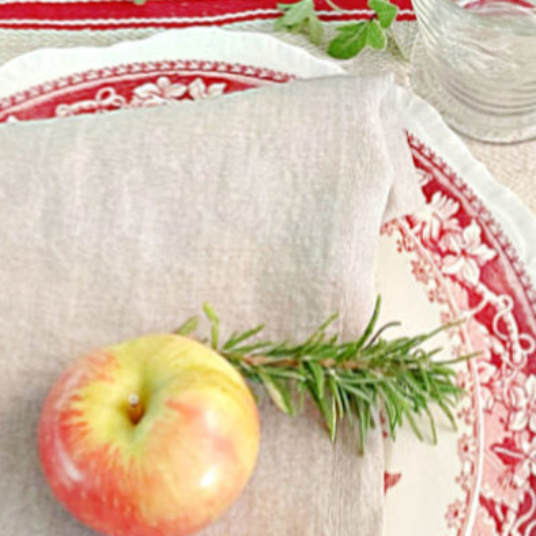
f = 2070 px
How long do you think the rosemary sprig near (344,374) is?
0.092 m
